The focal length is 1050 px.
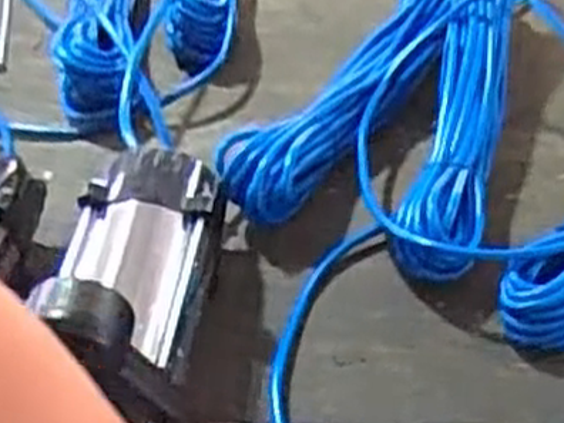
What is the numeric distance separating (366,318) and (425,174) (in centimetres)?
12.5

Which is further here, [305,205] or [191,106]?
[191,106]

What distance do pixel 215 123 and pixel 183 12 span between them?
0.110 meters

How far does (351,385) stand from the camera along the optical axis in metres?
0.715

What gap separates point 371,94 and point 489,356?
23.9 cm

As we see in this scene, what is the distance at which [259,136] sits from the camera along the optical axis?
0.812m

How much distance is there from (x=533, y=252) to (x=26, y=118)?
44.4cm

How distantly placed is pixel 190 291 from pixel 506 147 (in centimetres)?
29.4

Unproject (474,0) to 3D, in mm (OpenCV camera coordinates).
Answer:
(158, -172, 858)

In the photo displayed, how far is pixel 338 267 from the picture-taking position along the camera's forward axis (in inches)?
30.86

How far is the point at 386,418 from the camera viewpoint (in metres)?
0.691

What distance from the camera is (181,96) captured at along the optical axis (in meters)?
0.917

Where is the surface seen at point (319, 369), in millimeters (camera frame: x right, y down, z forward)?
(26, 109, 724)

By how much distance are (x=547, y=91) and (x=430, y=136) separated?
14.0cm

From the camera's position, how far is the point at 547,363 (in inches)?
27.87

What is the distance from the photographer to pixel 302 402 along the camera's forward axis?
2.326ft

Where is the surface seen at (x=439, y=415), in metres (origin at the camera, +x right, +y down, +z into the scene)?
(0.104, 0.136, 0.687)

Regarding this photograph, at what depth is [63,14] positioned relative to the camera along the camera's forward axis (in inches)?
39.57

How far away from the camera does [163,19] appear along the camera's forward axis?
95.1 cm
